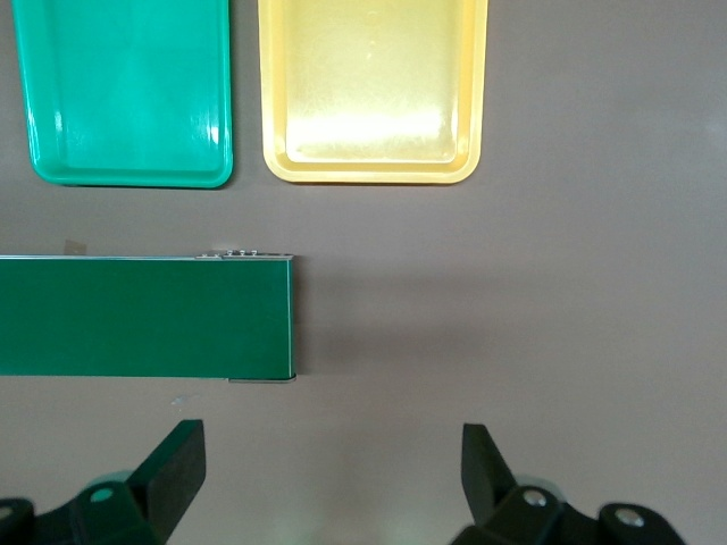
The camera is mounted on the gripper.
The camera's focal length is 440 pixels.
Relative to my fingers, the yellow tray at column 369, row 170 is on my right.
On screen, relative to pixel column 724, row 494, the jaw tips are higher.
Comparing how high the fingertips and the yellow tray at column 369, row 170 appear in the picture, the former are lower.
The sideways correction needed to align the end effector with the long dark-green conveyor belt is 0.251 meters left.
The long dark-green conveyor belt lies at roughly 0.532 meters from the camera.
